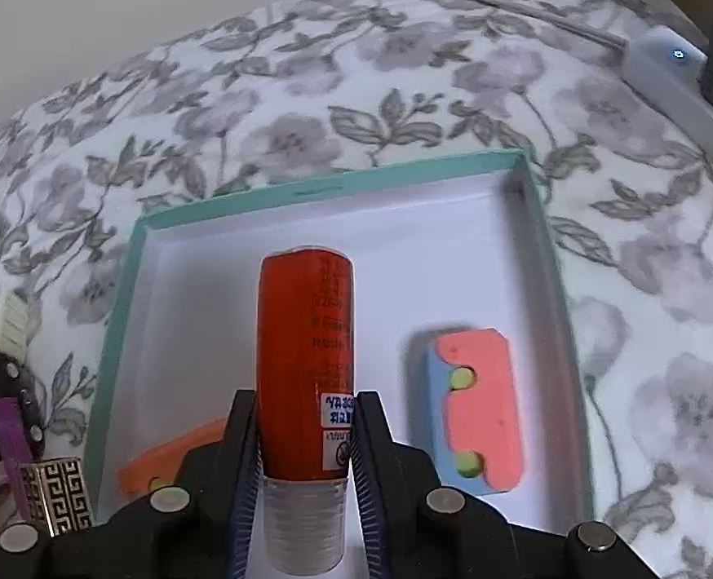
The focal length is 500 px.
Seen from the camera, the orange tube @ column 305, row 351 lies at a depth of 4.2 inches.
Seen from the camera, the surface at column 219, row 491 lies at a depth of 3.2 inches.
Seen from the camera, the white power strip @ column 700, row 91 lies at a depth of 9.3 inches.
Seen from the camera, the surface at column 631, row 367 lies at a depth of 8.2 inches.
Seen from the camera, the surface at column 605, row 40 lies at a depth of 12.0 inches.
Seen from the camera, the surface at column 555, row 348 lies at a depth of 8.5 inches.
